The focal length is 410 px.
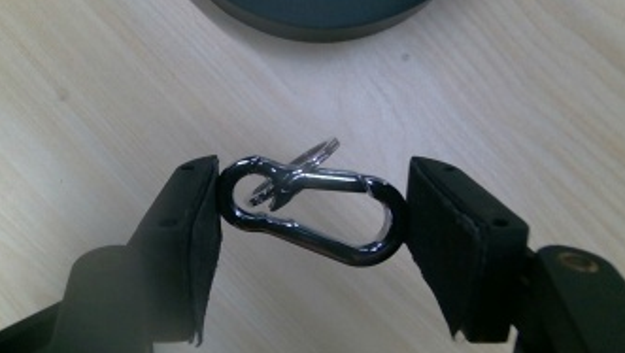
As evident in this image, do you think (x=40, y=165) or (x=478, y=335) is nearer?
(x=478, y=335)

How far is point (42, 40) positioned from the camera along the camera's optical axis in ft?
0.594

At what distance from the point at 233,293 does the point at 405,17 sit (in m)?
0.150

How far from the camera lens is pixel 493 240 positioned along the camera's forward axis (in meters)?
0.071

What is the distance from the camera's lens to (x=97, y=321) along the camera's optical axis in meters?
0.053

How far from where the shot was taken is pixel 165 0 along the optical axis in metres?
0.183

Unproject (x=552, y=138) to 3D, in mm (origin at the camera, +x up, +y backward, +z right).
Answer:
(18, -201, 111)

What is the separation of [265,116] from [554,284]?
14.6 centimetres

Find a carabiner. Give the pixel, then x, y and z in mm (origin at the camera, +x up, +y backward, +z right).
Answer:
(312, 212), at (-17, -197, 0)

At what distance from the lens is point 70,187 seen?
0.188m

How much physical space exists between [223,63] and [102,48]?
2.27 inches

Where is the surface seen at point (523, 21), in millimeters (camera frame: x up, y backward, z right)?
(72, -195, 97)

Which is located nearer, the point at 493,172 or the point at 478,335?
the point at 478,335

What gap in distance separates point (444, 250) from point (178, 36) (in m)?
0.156

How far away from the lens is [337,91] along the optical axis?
0.631 feet

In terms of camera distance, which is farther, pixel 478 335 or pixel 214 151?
pixel 214 151

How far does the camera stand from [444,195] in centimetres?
8.5

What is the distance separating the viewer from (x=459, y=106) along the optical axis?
0.645ft
